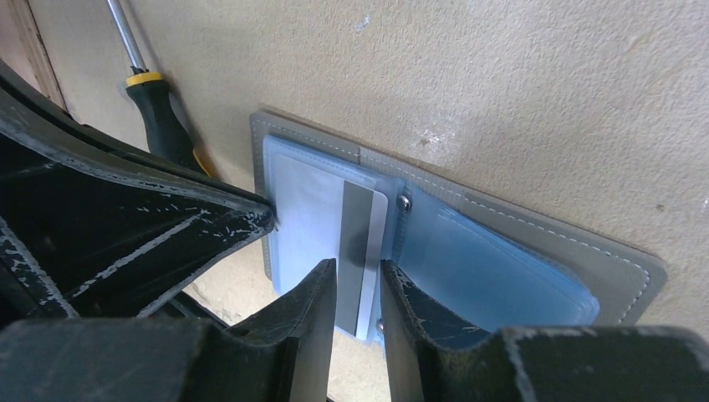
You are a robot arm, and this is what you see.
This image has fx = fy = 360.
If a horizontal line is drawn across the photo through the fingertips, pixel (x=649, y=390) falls below it.
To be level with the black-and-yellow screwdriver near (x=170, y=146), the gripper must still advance 2.8 inches.
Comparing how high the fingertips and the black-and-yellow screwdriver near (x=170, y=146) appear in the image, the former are lower.
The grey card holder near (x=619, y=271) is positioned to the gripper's right.
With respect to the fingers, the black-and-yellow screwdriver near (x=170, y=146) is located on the left.
